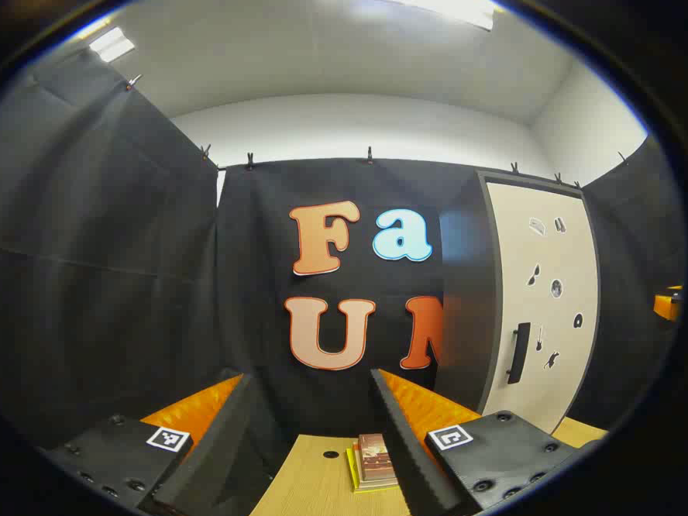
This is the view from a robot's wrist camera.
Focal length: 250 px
Out of point [467, 124] and point [164, 211], closest to the camera is point [164, 211].
Measured from the camera, point [151, 139] is 508 millimeters away.
Checking point [153, 203] against point [437, 379], the one with less depth is point [153, 203].
